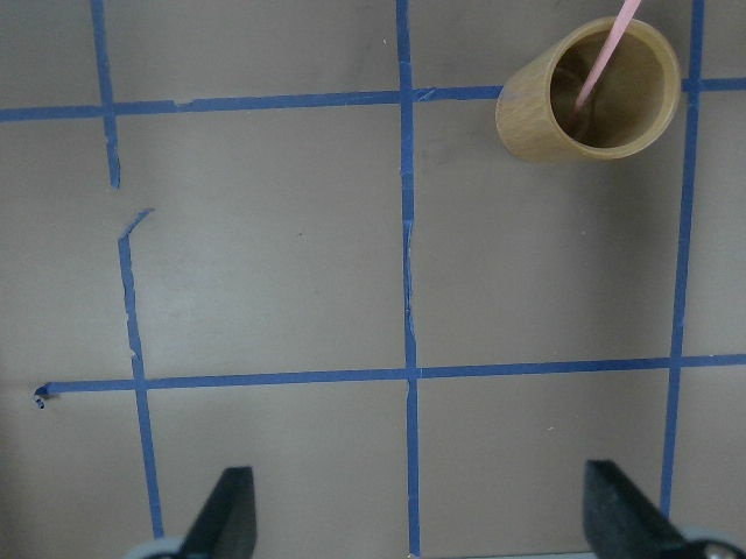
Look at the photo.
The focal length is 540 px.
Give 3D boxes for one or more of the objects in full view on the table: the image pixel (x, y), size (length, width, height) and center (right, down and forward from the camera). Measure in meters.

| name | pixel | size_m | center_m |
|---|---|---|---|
| wooden cup | [635, 99] | [0.085, 0.080, 0.132] | [0.140, -0.125, 0.379] |

